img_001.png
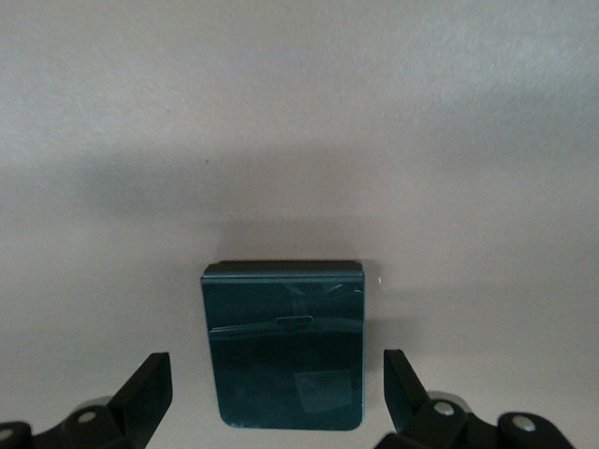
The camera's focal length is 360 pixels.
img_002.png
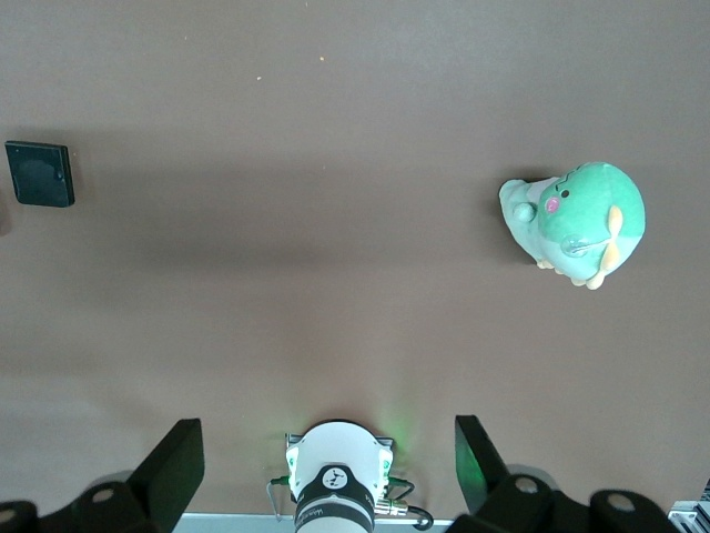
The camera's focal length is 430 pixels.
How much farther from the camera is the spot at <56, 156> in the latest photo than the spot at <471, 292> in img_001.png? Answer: 40 cm
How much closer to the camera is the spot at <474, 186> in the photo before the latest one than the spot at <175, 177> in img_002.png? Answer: 44 cm
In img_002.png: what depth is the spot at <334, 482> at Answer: around 63 cm
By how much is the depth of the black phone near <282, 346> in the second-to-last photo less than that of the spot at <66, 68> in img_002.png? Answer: 38 cm
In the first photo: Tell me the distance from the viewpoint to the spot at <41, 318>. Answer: around 19 cm
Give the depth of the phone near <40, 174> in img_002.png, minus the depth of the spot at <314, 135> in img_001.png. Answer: 42 cm
